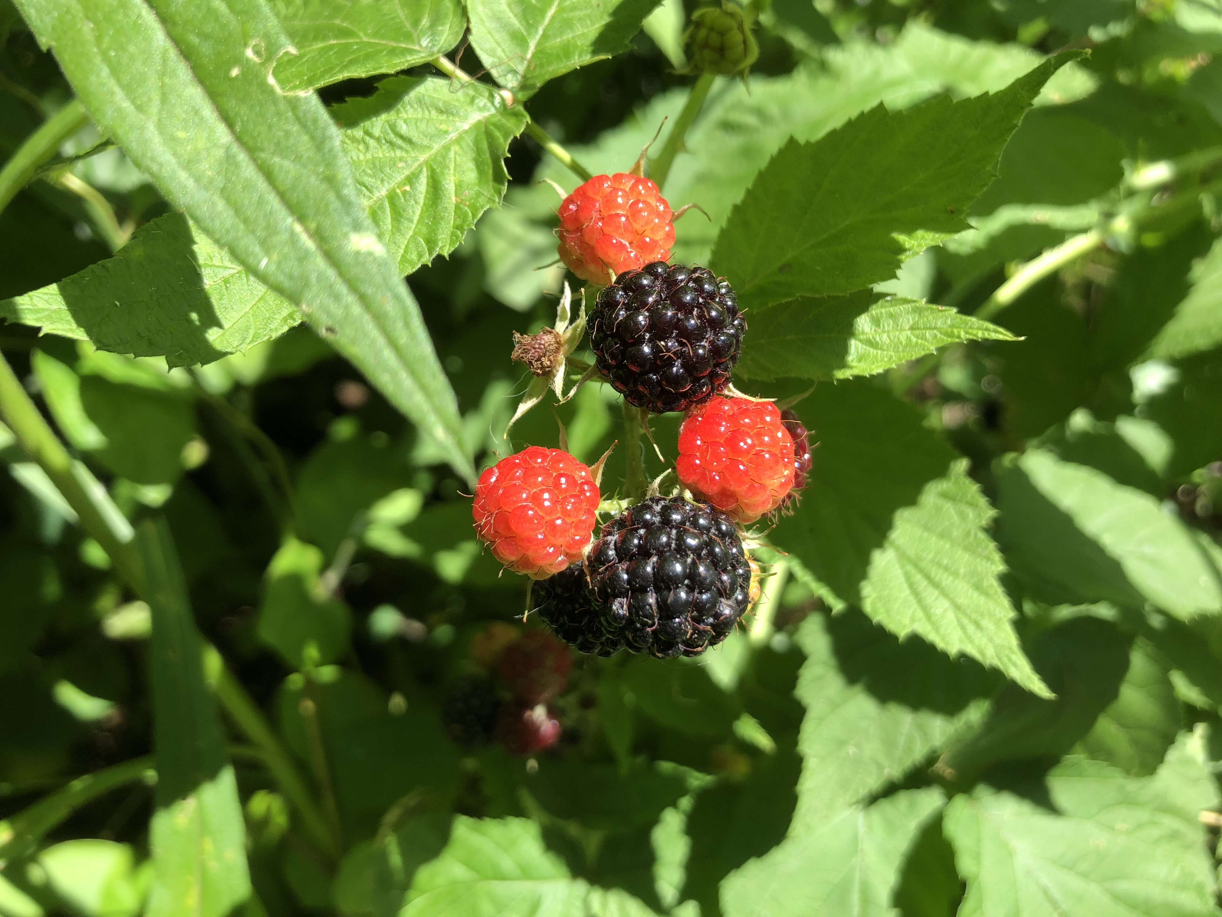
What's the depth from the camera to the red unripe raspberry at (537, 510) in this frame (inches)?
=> 3.6 inches
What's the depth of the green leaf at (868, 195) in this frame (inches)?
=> 4.1 inches
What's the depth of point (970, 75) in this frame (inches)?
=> 5.5 inches
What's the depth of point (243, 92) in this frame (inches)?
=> 2.8 inches
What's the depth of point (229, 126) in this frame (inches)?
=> 2.8 inches
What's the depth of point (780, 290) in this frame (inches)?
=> 4.1 inches
